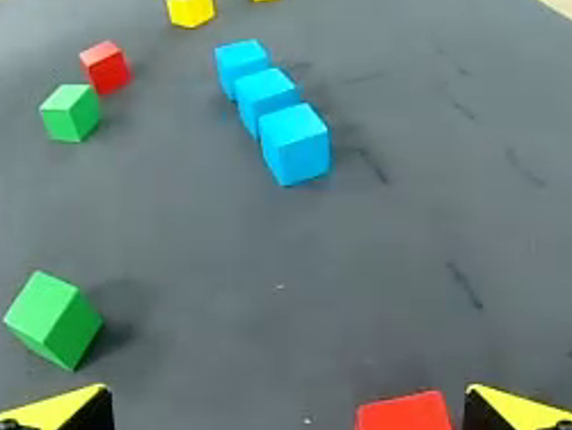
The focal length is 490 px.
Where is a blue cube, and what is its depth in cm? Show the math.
Pixel: (294, 136)
Endpoints: (285, 110), (308, 180)
Apparent span = sqrt((308 - 285)^2 + (180 - 110)^2) = 74 px
Physical span: about 4.1 cm
Depth = focal length * physical span / apparent span = 490 * 4.1 / 74 = 27.1 cm
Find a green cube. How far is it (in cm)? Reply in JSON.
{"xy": [49, 314], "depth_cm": 18.6}
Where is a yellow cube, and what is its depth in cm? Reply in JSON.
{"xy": [191, 5], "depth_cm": 40.0}
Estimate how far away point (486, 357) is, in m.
0.194
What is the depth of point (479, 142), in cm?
28.5
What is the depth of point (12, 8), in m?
0.540
